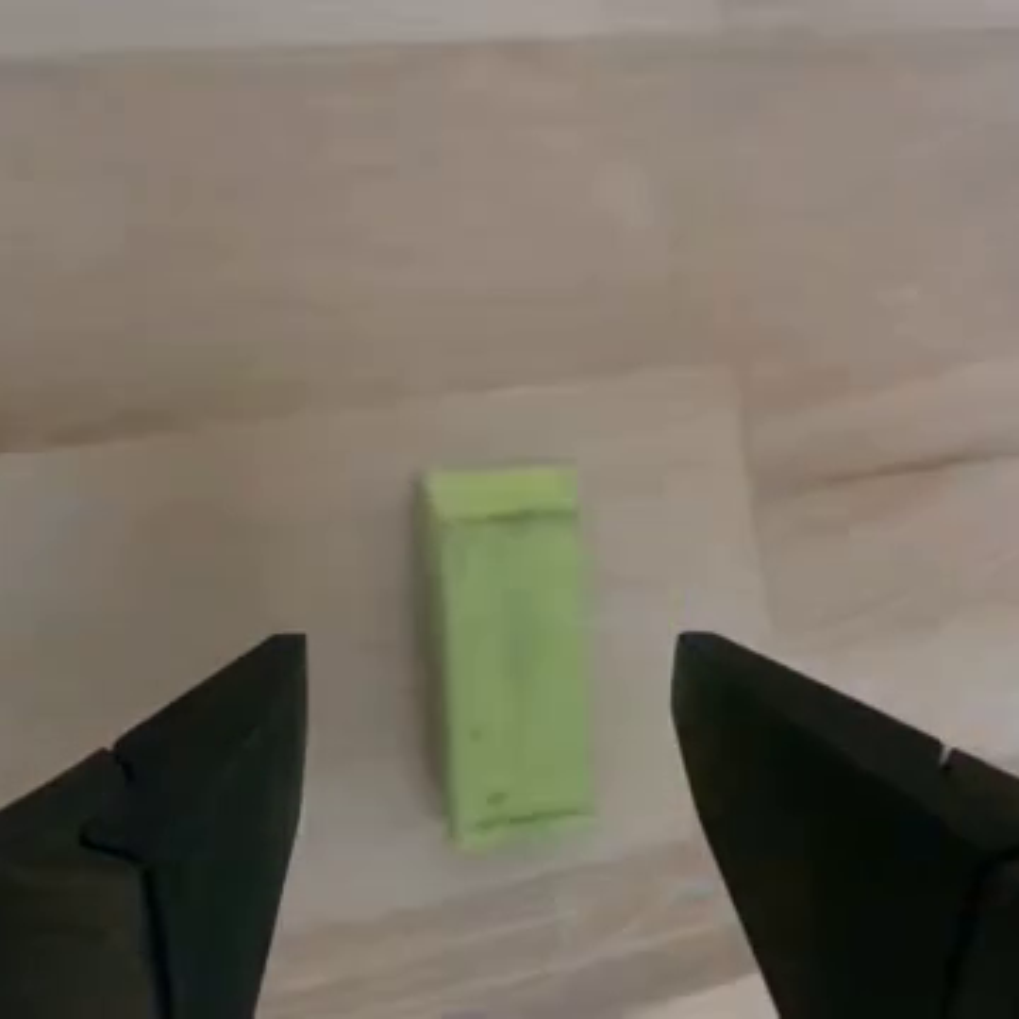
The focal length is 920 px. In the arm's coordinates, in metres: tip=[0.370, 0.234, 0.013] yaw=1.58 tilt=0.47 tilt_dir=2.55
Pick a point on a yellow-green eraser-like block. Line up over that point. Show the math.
Yellow-green eraser-like block: at (499, 513)
Where the gripper would land: (445, 651)
Offset right in the picture ≈ 0.007 m
Offset up in the picture ≈ 0.018 m
Picture right, in the arm's axes = (cos(yaw), sin(yaw)) = (cos(1.58), sin(1.58)) = (-0.009, 1.000)
Picture up, in the arm's axes = (-sin(yaw), cos(yaw)) = (-1.000, -0.009)
Move = offset right · picture right + offset up · picture up = 0.007 · (-0.009, 1.000) + 0.018 · (-1.000, -0.009) = (-0.018, 0.007) m
New position = tip + move = (0.370, 0.234) + (-0.018, 0.007) = (0.352, 0.241) m
Distance to move = √((-0.018)² + 0.007²) = 0.019 m
Already lined up (within 0.02 m)? 0.019 < 0.02, so yes
